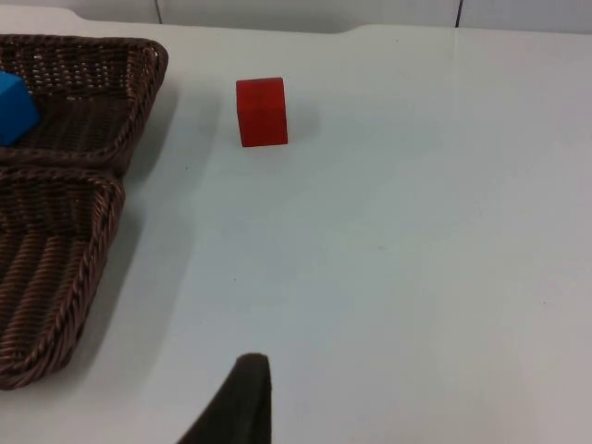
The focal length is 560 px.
In which direction, leftward or rightward from the camera, would a sideways sweep of the blue cube seen at 19,115 bring it into contact with the red cube seen at 260,96? -> rightward
If the blue cube seen at 19,115 drifted to the left in the image and the red cube seen at 260,96 didn't move, would the two get closer horizontally? -> no
